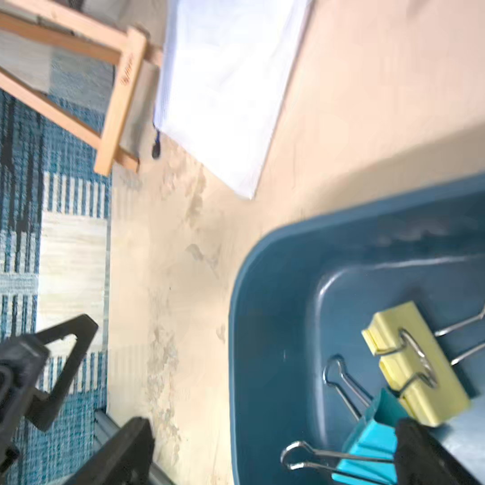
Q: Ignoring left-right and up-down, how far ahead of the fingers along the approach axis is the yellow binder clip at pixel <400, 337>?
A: 56 mm.
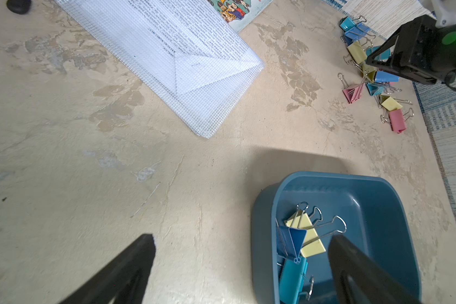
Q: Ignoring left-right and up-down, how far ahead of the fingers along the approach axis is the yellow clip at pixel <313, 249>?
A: 91 mm.
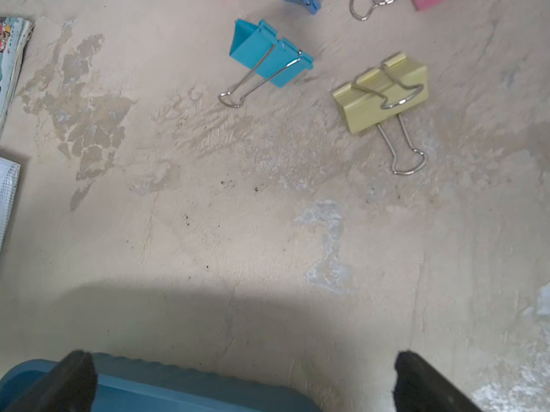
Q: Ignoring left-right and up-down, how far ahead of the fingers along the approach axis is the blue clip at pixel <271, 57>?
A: 178 mm.
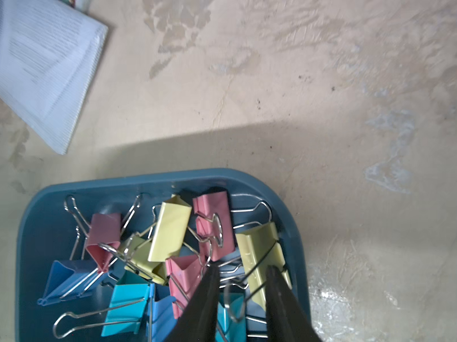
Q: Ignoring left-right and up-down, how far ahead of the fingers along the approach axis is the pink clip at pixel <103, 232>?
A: 80 mm.
